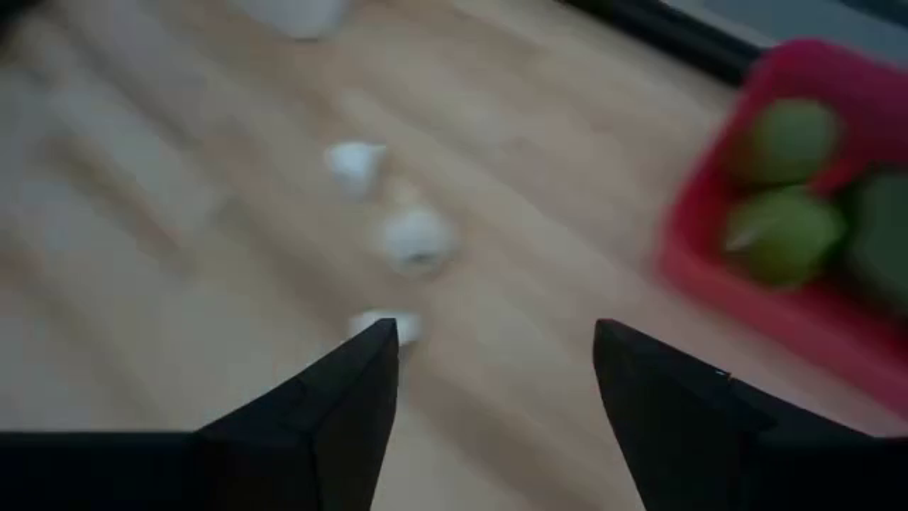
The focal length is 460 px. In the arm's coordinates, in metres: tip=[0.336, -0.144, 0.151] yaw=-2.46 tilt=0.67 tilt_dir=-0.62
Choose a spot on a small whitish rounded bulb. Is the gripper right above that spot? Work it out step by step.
Small whitish rounded bulb: at (355, 158)
Going straight down, the gripper lands at: (534, 368)
Offset right in the picture ≈ -0.106 m
Offset up in the picture ≈ 0.128 m
Picture right, in the arm's axes = (cos(yaw), sin(yaw)) = (cos(-2.46), sin(-2.46)) = (-0.777, -0.630)
Picture up, in the arm's axes = (-sin(yaw), cos(yaw)) = (0.630, -0.777)
Move = offset right · picture right + offset up · picture up = -0.106 · (-0.777, -0.630) + 0.128 · (0.630, -0.777) = (0.163, -0.033) m
Goal = tip + move = (0.336, -0.144) + (0.163, -0.033) = (0.499, -0.177) m
Distance to move = √(0.163² + (-0.033)²) = 0.166 m
Lined up (within 0.02 m)? 0.166 ≥ 0.02, so no
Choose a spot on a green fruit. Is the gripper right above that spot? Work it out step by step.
Green fruit: at (783, 227)
Going straight down, the gripper lands at: (534, 368)
Offset right in the picture ≈ 0.120 m
Offset up in the picture ≈ 0.061 m
Picture right, in the arm's axes = (cos(yaw), sin(yaw)) = (cos(-2.46), sin(-2.46)) = (-0.777, -0.630)
Picture up, in the arm's axes = (-sin(yaw), cos(yaw)) = (0.630, -0.777)
Move = offset right · picture right + offset up · picture up = 0.120 · (-0.777, -0.630) + 0.061 · (0.630, -0.777) = (-0.055, -0.123) m
Goal = tip + move = (0.336, -0.144) + (-0.055, -0.123) = (0.281, -0.267) m
Distance to move = √((-0.055)² + (-0.123)²) = 0.135 m
Lined up (within 0.02 m)? 0.135 ≥ 0.02, so no
